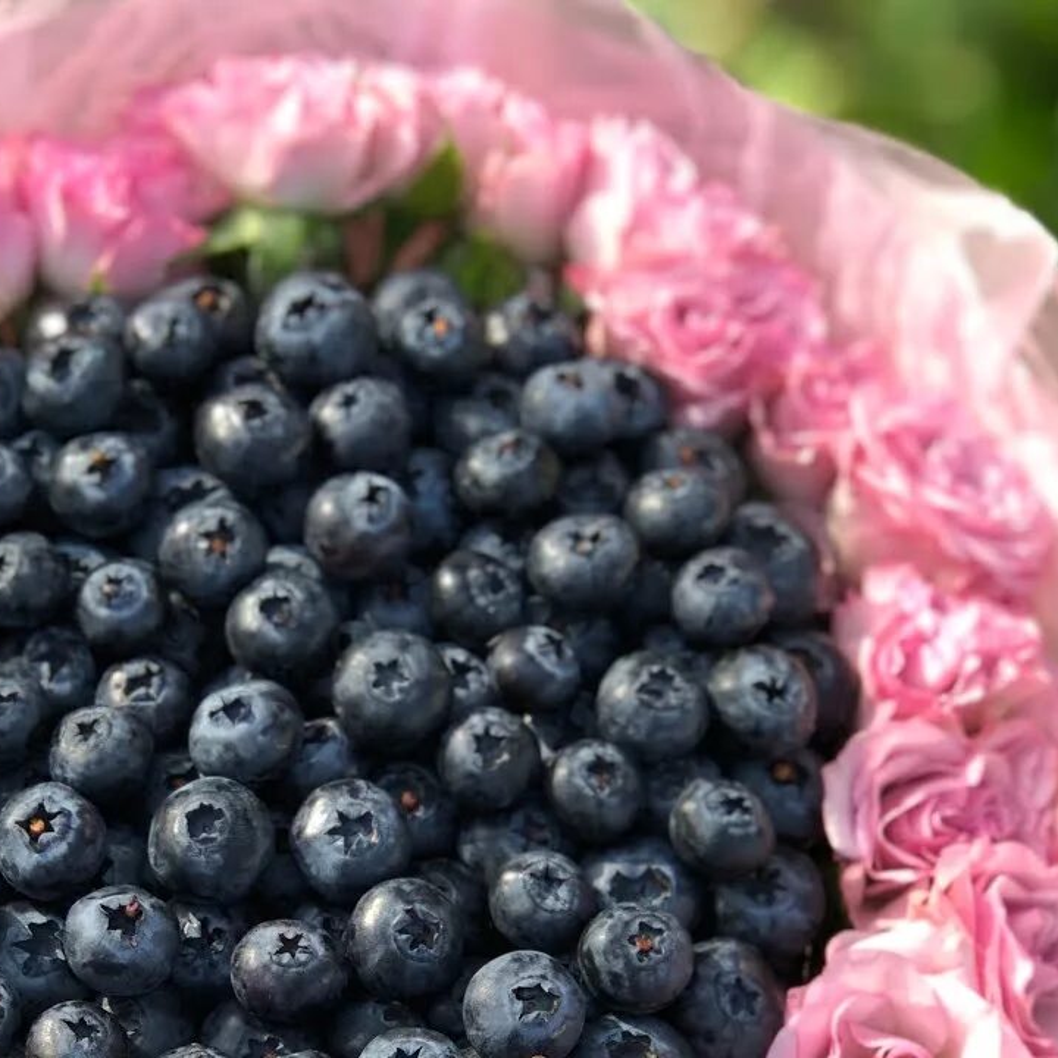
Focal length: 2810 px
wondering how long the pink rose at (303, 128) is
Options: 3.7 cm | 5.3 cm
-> 3.7 cm
